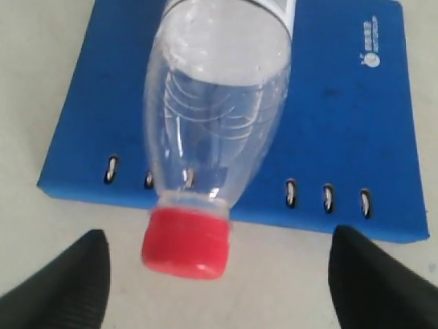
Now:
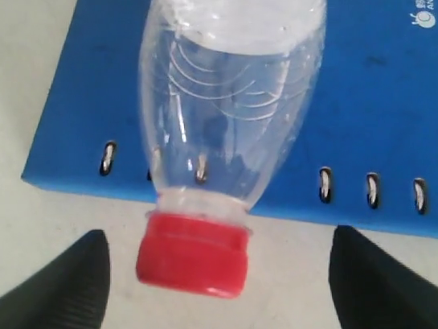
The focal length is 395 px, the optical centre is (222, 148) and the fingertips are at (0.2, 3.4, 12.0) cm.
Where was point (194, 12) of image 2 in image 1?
[187, 50]
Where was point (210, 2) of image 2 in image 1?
[200, 43]
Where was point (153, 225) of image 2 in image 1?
[155, 218]
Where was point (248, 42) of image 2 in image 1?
[230, 75]
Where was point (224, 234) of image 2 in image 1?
[211, 225]
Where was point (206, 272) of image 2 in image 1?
[197, 253]
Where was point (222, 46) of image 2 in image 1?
[208, 78]
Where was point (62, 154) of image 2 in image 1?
[72, 165]
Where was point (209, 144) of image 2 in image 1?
[199, 158]
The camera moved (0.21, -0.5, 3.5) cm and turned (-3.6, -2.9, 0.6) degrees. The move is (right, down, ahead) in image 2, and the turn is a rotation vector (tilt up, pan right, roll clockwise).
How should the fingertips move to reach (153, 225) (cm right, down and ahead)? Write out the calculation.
In image 1: (155, 218)
Lens distortion: small
With the camera's turn undone = (155, 218) rotated by (3.6, 2.9, -0.6) degrees = (177, 193)
Disparity in y = 193 - 225 = -32 px
Pixels from centre = 193 - 148 = 45 px
Depth = (focal length * move down - pixels from centre * move ahead) / disparity = (395 * (-0.5) - 45 * 3.5) / (-32) = (-197.5 - 157.5) / (-32) = -355 / (-32) = 11.1 cm
Right of the camera = (x - centre x) * depth / focal length = (153 - 222) * 11.1 / 395 = -1.9 cm
Down from the camera = (y - centre y) * depth / focal length = (225 - 148) * 11.1 / 395 = 2.2 cm
Offset = (right, down, depth) - fingertips = (-1.9, 2.2, 11.1) - (0.2, 3.4, 12.0) = (-2.1, -1.2, -0.9) cm
Would closing now pinch that exact spot? maybe
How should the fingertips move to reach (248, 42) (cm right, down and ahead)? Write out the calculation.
In image 1: (230, 75)
Lens distortion: small
With the camera's turn undone = (230, 75) rotated by (3.6, 2.9, -0.6) degrees = (249, 49)
Disparity in y = 49 - 42 = 7 px, too small to triangulate
Estimated depth: about 15.4 cm
Right of the camera = (x - centre x) * depth / focal length = (248 - 222) * 15.4 / 395 = 1.0 cm
Down from the camera = (y - centre y) * depth / focal length = (42 - 148) * 15.4 / 395 = -4.1 cm
Offset = (right, down, depth) - fingertips = (1.0, -4.1, 15.4) - (0.2, 3.4, 12.0) = (0.8, -7.5, 3.4) cm
Would closing now pinch that exact spot? no
